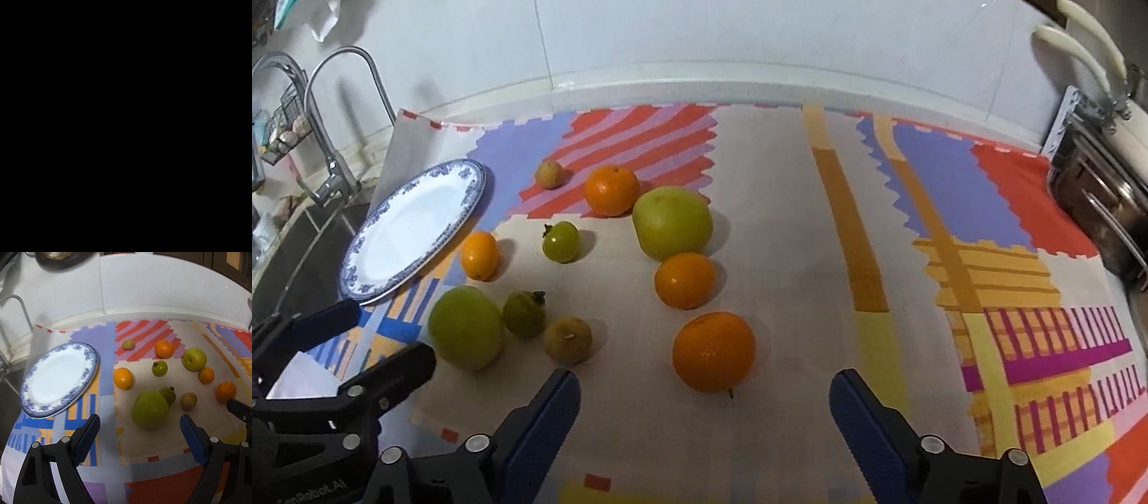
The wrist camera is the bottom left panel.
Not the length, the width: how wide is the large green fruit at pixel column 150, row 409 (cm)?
4.3 centimetres

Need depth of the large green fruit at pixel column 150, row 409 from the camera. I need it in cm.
13.6 centimetres

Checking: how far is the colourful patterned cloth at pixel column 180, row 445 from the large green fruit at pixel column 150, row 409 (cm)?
7.4 centimetres

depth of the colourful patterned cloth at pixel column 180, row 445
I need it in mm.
146 millimetres

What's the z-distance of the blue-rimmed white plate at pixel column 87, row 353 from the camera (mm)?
251 millimetres

